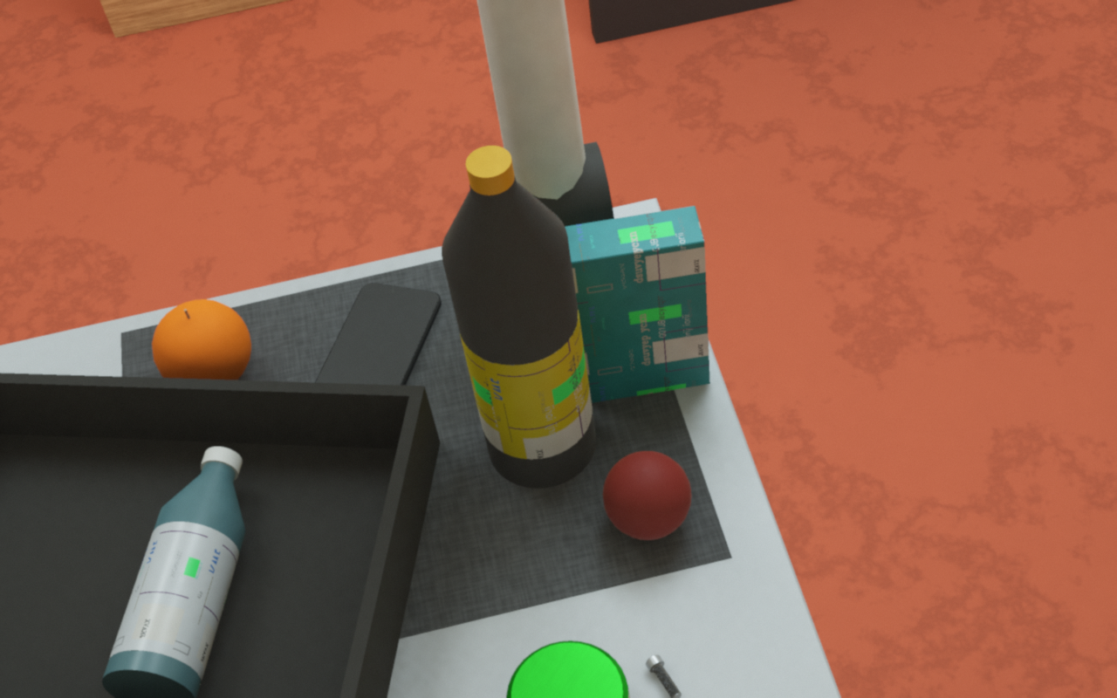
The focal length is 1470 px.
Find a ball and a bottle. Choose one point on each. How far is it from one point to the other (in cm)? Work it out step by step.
Ball: pixel (647, 495), depth ≈ 107.6 cm
Bottle: pixel (181, 587), depth ≈ 106.0 cm
Difference across the image ≈ 34.3 cm
Depth difference = 107.6 - 106.0 = 1.6 cm
Straight-line distance = √(difference across the image² + depth difference²) = √(34.3² + 1.6²) = 34.3 cm
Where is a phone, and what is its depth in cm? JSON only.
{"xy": [381, 336], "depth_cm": 127.2}
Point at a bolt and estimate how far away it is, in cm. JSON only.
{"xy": [662, 675], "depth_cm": 104.0}
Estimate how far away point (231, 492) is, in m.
1.136
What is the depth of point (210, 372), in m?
1.215
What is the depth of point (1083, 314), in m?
2.118
